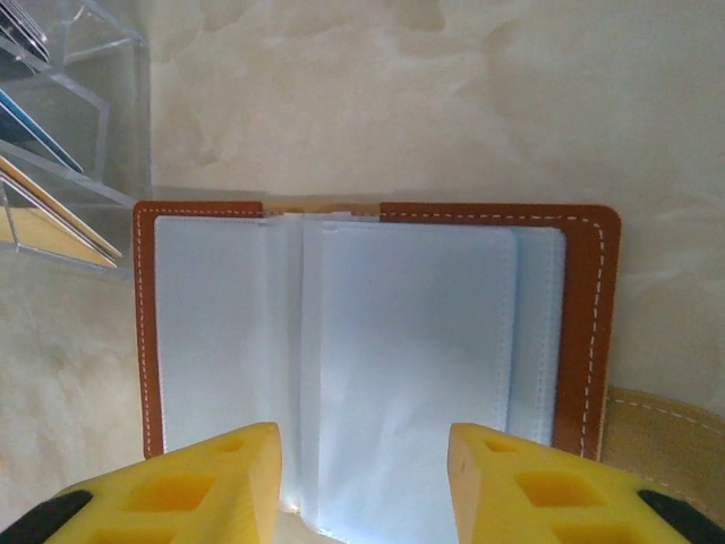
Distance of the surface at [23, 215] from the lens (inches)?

6

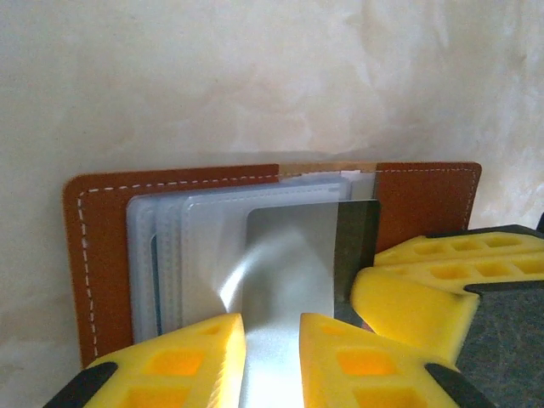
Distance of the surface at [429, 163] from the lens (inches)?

5

